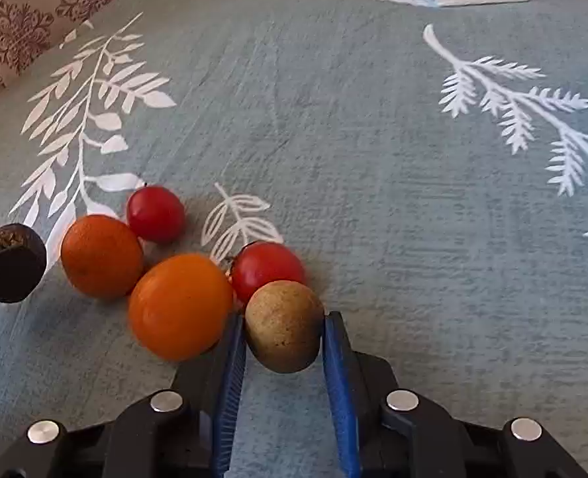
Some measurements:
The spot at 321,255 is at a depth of 6.6 inches.
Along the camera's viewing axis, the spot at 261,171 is 8.2 inches out.
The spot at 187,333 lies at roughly 5.4 inches from the camera.
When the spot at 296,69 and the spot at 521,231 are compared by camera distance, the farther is the spot at 296,69.
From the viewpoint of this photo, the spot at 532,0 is 10.4 inches away.
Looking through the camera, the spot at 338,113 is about 8.8 inches away.
